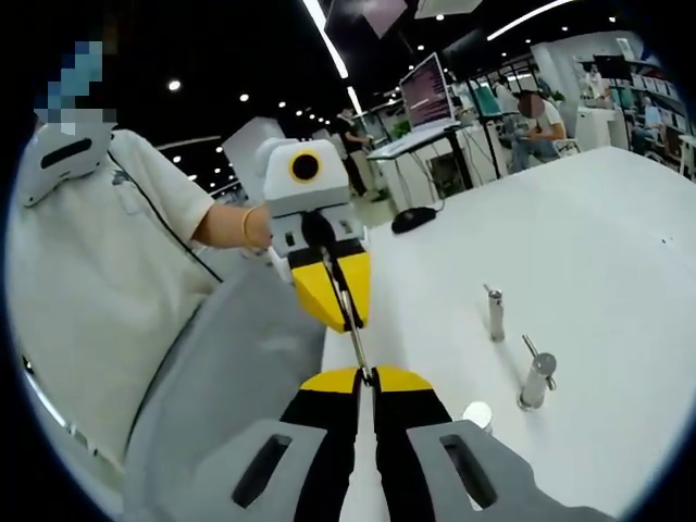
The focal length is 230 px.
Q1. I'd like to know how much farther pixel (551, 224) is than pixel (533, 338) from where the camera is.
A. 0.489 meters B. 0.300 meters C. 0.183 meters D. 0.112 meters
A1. D

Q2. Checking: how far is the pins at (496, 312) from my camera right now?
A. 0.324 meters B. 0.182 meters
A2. B

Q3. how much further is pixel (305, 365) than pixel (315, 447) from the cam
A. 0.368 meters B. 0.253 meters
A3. B

